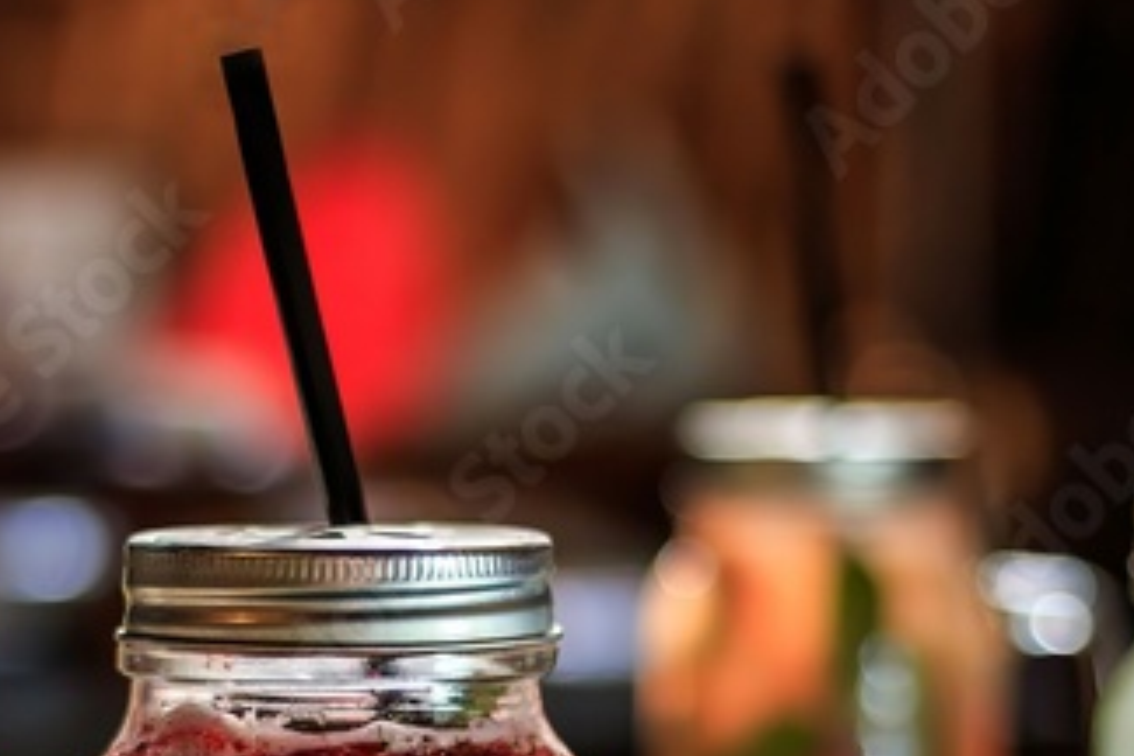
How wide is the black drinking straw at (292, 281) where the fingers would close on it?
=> 6 mm
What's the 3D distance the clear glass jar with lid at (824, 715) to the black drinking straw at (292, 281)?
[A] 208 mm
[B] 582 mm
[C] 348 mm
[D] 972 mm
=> [C]
